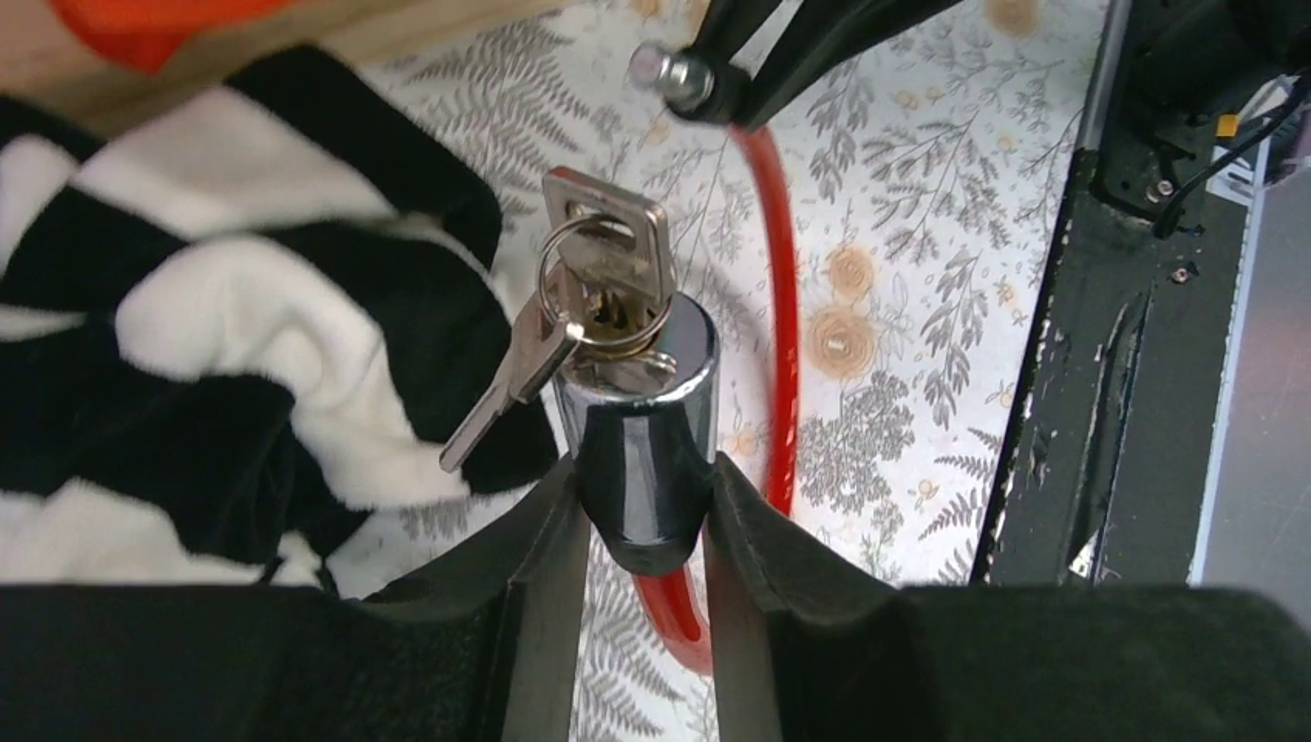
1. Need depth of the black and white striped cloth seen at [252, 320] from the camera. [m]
0.230 m.
